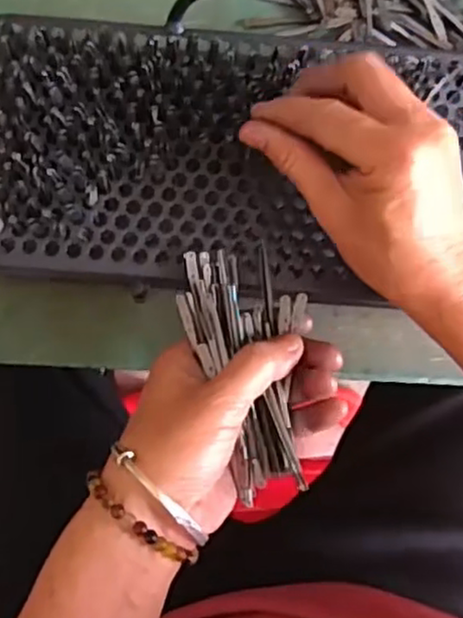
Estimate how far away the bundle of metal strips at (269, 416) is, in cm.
34.2
